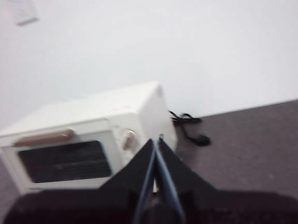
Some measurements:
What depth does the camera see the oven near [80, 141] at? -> 47.9 centimetres
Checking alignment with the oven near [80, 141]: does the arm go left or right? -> left
